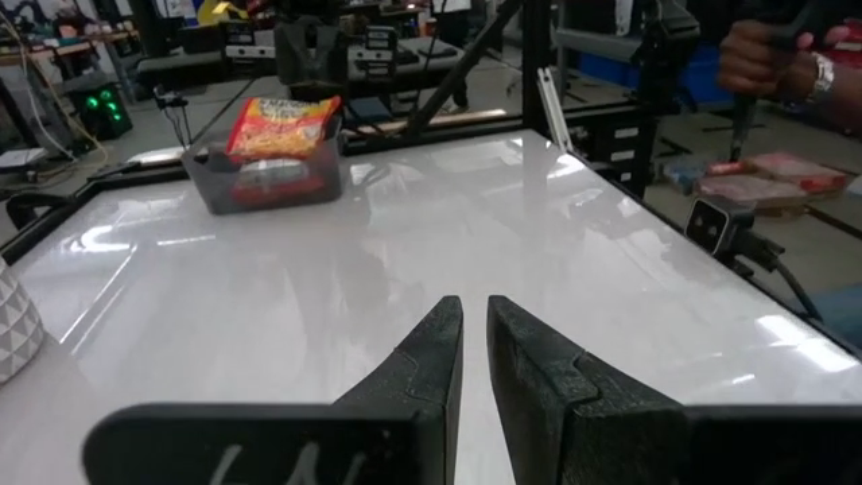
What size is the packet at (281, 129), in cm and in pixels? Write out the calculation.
True size ~ 13.1 cm
Endpoints: (232, 130), (324, 129)
Size in pixels = sqrt((324 - 232)**2 + (130 - 129)**2) = 92 px
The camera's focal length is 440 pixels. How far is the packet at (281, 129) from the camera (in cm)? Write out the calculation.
Depth = focal length * true size / size in pixels = 440 * 13.1 / 92 = 62.7 cm
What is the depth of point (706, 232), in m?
0.399
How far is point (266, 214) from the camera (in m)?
0.564
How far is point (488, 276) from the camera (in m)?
0.404
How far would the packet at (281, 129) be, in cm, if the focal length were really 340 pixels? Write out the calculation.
Depth = focal length * true size / size in pixels = 340 * 13.1 / 92 = 48.4 cm
